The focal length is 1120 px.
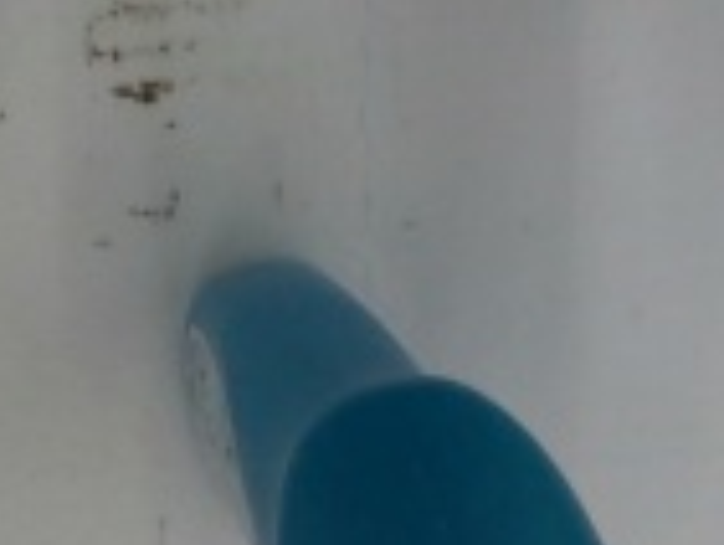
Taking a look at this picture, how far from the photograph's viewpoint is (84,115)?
0.300 meters

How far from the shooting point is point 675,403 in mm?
360

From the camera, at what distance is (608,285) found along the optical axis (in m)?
0.348

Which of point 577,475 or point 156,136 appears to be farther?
point 577,475

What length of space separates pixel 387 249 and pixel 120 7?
0.334 feet

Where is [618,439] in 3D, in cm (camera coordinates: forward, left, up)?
(35.7, -7.4, -5.0)

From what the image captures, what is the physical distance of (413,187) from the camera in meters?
0.328

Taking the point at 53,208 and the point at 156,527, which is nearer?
the point at 53,208

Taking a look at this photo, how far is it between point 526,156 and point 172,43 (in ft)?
0.350

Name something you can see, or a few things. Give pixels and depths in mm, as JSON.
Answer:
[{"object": "bottle", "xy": [413, 542], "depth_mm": 167}]

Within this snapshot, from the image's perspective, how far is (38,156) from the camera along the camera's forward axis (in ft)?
0.978

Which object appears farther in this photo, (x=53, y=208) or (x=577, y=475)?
(x=577, y=475)

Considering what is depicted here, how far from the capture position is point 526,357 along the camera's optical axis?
13.58 inches

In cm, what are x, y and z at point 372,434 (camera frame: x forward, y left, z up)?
(17.8, -0.1, -2.5)

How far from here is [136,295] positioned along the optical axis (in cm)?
31.1

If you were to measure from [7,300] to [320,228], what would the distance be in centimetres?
9.1

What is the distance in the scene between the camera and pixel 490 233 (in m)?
0.336

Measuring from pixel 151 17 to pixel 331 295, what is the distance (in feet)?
0.301
